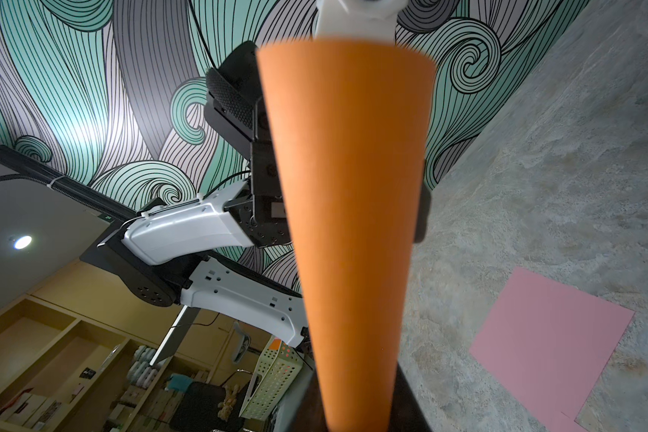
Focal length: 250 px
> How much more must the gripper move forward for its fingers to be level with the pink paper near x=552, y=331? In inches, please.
Around 4.8 in.
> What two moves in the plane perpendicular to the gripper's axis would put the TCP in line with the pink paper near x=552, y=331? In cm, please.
Right: 20.0 cm, down: 11.9 cm.
